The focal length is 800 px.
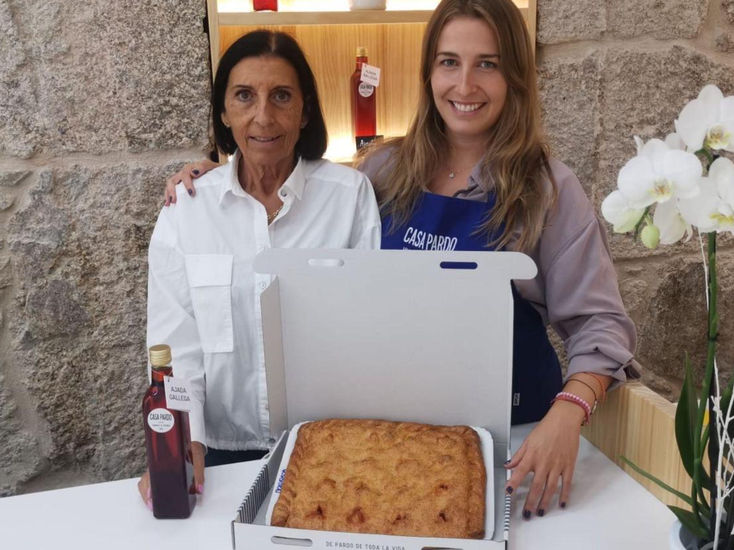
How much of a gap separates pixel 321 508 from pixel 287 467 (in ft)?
0.32

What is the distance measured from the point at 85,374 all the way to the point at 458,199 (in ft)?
3.81

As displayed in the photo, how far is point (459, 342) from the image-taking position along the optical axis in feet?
3.74

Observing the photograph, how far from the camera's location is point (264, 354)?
44.7 inches

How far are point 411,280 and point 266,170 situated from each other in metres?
0.54

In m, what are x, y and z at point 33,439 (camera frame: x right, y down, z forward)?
(-0.87, 0.43, 2.11)

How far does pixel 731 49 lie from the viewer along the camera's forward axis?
2.34 metres

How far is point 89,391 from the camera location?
2.12 metres

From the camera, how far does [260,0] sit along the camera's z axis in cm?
210

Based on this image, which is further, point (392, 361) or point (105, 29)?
point (105, 29)

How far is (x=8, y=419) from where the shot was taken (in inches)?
81.9

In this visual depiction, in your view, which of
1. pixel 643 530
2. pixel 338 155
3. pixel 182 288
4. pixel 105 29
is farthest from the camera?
pixel 338 155

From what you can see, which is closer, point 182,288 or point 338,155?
point 182,288

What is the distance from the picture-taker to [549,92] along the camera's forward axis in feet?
7.46

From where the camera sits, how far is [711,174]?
0.73 metres

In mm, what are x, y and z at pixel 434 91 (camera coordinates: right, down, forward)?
(134, -361, 1565)

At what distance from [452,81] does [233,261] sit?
0.54m

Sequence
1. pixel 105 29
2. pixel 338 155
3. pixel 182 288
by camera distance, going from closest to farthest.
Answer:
pixel 182 288 < pixel 105 29 < pixel 338 155

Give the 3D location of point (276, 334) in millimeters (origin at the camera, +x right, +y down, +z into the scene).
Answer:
(-130, 86, 1153)

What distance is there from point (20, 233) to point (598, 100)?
5.26ft

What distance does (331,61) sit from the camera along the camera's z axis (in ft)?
7.52

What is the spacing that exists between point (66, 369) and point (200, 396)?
92 centimetres

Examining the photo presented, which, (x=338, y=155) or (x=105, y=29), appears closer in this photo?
(x=105, y=29)
